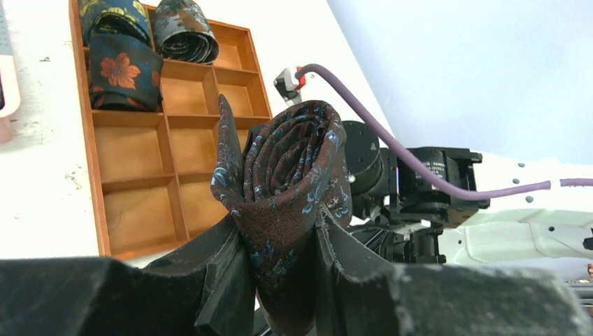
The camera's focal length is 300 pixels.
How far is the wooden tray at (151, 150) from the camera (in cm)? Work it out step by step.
True span ≈ 27.1 cm
Edges: (84, 131), (269, 107)
Span in the image = √((269 - 84)² + (131 - 107)²) = 187 px
Distance = focal length × true span / span in the image = 300 × 27.1 / 187 = 43.5 cm
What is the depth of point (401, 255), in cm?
57.0
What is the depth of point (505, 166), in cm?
28.9
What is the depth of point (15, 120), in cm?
34.2
